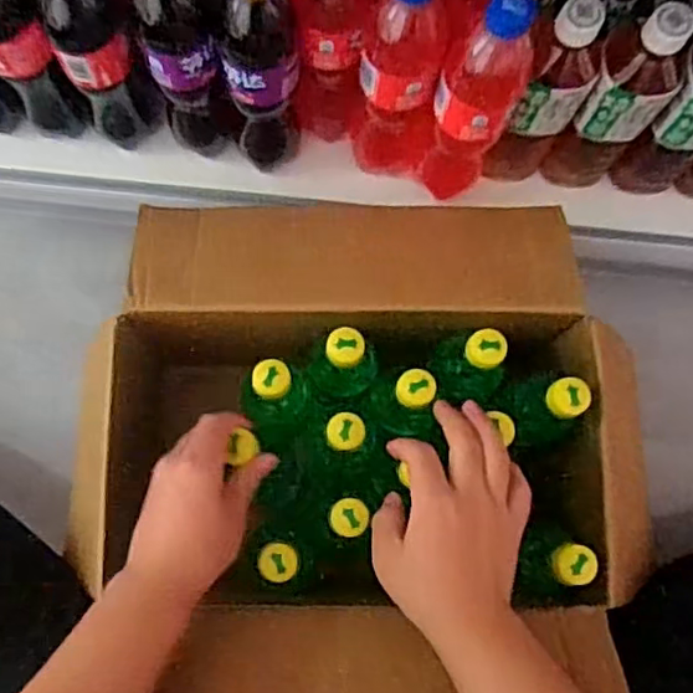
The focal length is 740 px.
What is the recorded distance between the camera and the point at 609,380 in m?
0.599

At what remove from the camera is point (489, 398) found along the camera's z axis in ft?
2.076

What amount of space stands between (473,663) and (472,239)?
35.0 centimetres

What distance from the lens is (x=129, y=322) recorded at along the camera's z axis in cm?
59.3

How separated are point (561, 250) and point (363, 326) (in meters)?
0.174

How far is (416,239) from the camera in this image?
25.96 inches

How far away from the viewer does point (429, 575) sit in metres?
0.485

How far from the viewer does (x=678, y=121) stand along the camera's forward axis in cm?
61.7

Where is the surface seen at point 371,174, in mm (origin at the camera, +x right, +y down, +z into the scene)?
(23, -160, 706)

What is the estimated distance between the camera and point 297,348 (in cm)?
63.9

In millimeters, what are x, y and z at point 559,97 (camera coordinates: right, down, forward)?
(162, -189, 595)

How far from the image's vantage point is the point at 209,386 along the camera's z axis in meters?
0.623

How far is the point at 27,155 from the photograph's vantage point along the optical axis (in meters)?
0.733

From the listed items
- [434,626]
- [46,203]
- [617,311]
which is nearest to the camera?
[434,626]

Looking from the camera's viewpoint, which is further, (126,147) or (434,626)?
(126,147)

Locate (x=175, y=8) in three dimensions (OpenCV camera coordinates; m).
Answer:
(-0.123, -0.241, 0.535)

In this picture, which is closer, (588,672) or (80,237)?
(588,672)

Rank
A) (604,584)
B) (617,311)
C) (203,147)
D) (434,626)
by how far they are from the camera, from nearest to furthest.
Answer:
(434,626), (604,584), (203,147), (617,311)

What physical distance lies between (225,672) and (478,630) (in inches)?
6.75

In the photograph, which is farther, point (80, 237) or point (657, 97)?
point (80, 237)

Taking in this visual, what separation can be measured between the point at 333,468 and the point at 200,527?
0.562ft

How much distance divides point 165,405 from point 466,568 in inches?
11.05

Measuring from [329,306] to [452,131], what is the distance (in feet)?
0.558
